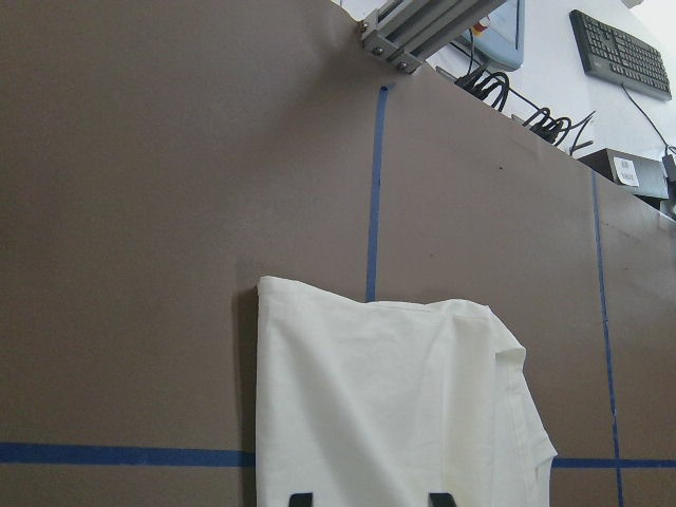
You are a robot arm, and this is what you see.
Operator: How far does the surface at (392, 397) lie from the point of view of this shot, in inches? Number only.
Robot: 15.8
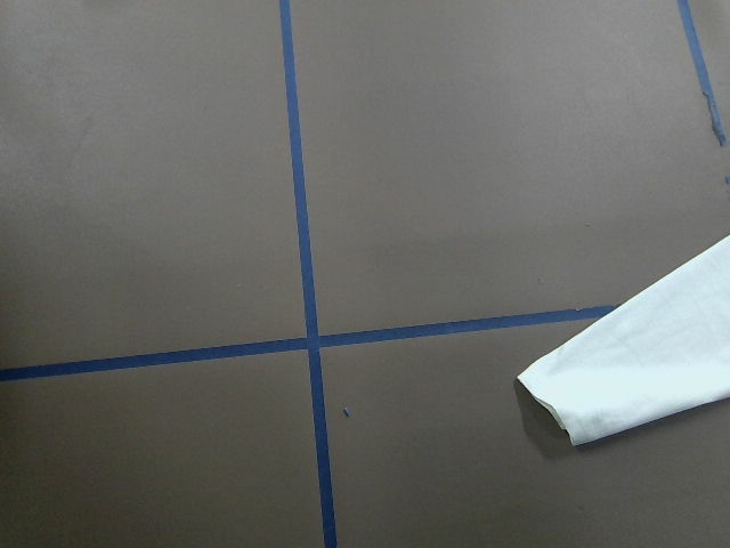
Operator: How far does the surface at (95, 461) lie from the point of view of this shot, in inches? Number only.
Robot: 17.1
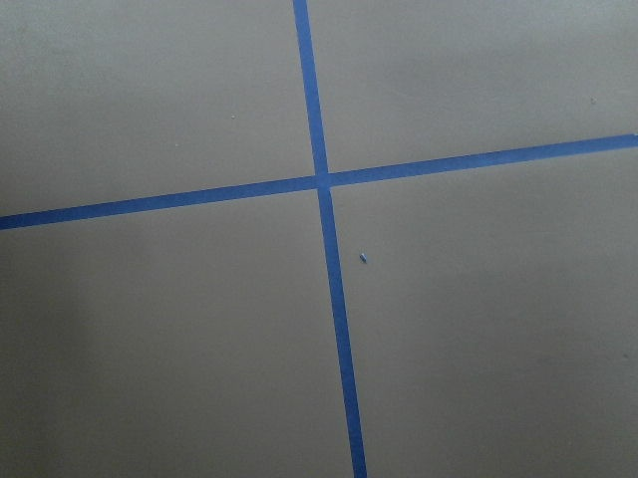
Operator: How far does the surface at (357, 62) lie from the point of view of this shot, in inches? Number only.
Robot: 13.6
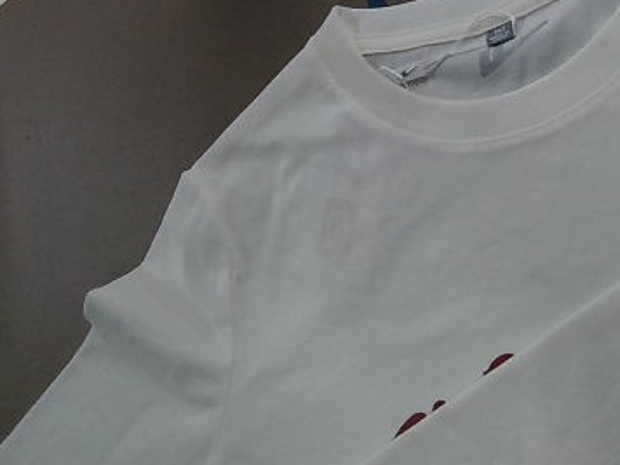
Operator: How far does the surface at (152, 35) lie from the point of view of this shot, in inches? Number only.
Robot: 20.3
